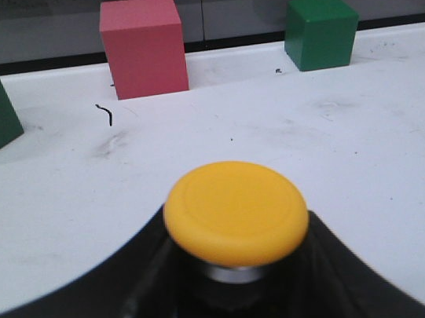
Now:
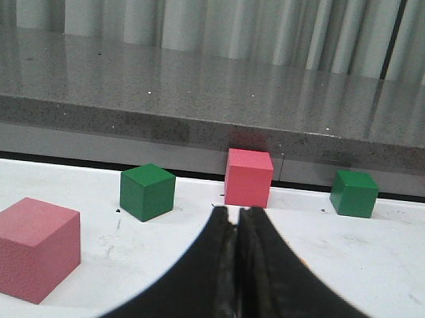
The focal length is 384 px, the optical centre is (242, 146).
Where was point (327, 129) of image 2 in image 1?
out of view
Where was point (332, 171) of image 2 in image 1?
[282, 5]
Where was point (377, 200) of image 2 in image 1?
[356, 34]
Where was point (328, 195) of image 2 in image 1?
[282, 44]
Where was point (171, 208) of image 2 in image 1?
[21, 131]
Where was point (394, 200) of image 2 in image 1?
[377, 29]
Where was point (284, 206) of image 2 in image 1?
[218, 78]
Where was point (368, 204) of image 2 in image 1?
[345, 43]
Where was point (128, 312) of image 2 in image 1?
on the gripper
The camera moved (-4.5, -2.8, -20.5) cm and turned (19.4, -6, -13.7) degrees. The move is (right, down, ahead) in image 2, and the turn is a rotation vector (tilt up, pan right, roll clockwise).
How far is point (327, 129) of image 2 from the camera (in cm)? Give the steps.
Match in image 1: out of view, so can't triangulate
Depth by eye ≈ 59.9 cm
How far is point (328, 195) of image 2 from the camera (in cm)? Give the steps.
Match in image 1: (282, 44)
Lens distortion: small
Corrected for the turn = (282, 44) rotated by (-19.4, 6, 13.7) degrees = (329, 192)
Disparity in y = 192 - 195 = -3 px, too small to triangulate
Depth by eye ≈ 60.3 cm
